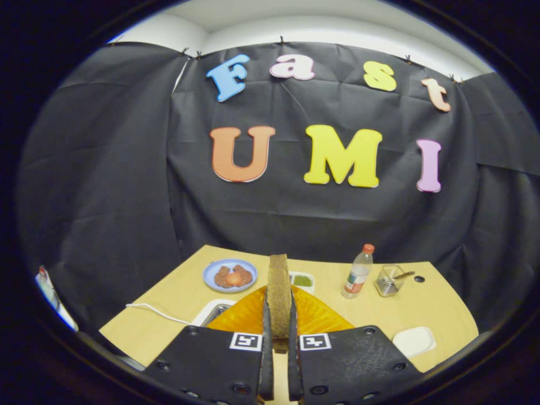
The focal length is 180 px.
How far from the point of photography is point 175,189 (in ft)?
2.913

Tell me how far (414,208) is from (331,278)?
1.908ft

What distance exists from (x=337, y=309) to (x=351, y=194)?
1.836ft

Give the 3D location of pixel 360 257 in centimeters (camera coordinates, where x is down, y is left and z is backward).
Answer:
(18.5, -26.1, -45.6)

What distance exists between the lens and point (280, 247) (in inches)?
34.20

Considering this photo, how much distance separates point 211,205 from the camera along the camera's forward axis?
0.887 metres

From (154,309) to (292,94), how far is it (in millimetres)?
1122

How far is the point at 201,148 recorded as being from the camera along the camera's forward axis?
0.842 metres

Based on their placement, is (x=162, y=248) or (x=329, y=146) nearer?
(x=329, y=146)

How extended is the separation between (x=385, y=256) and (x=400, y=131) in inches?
29.47

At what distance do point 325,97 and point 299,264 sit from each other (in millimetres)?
886

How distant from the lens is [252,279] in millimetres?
586

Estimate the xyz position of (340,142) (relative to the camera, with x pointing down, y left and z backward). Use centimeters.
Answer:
(-31.5, -30.8, -72.8)

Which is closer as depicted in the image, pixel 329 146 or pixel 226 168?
pixel 329 146

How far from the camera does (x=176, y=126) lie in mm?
801

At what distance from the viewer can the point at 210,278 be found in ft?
1.901

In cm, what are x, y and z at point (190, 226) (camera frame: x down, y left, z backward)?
(14.9, 44.8, -93.8)

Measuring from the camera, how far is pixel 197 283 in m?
0.541

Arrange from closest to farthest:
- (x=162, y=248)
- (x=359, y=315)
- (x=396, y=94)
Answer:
(x=359, y=315)
(x=396, y=94)
(x=162, y=248)

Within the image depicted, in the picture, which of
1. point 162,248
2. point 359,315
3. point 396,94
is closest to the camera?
point 359,315

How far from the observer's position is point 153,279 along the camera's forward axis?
2.489ft

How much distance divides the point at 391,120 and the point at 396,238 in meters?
0.689

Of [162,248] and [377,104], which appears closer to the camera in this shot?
[377,104]
